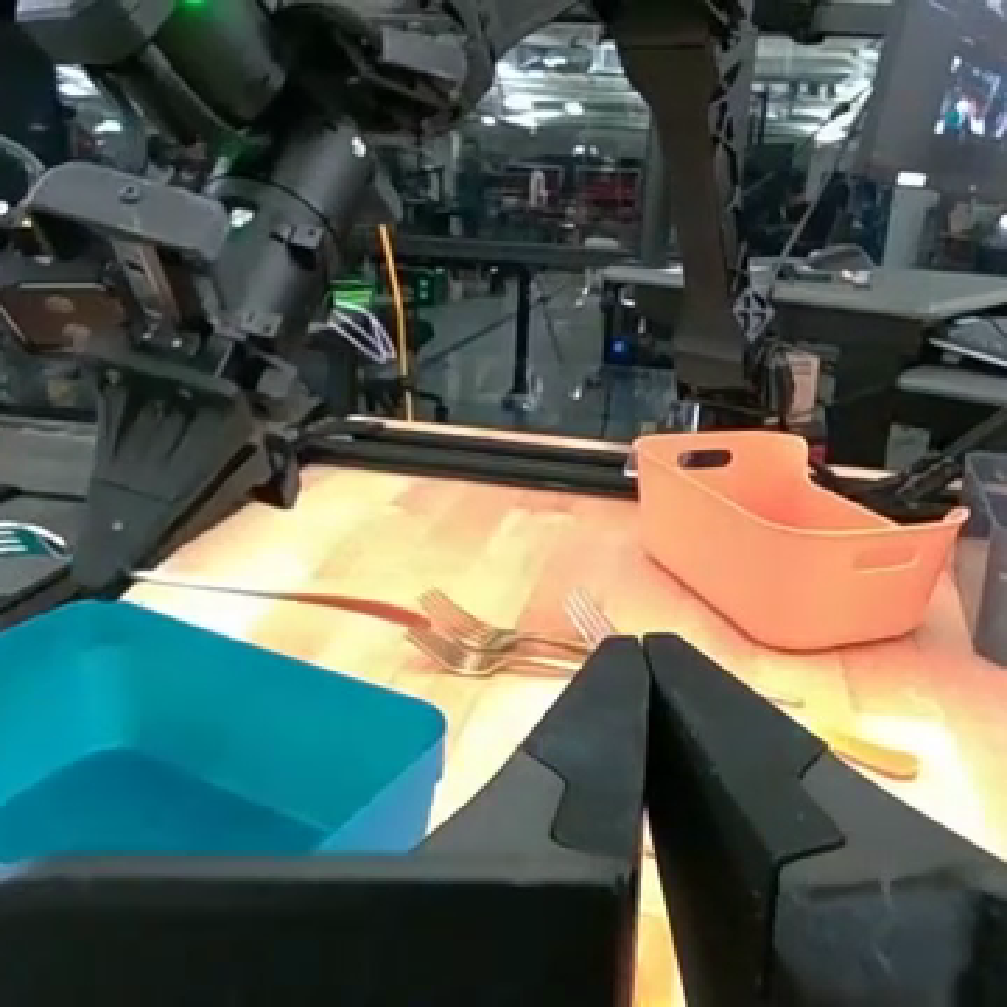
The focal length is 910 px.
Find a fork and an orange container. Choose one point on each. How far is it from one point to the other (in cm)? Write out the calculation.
Fork: pixel (451, 616), depth ≈ 53.0 cm
Orange container: pixel (818, 574), depth ≈ 49.7 cm
Difference in the image plane ≈ 20.6 cm
Depth difference = 53.0 − 49.7 = 3.3 cm
Straight-line distance = √(difference in the image plane² + depth difference²) = √(20.6² + 3.3²) = 20.9 cm
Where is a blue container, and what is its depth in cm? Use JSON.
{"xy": [104, 731], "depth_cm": 39.2}
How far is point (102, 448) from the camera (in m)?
0.31
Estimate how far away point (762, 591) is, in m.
0.52
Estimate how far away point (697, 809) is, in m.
0.08
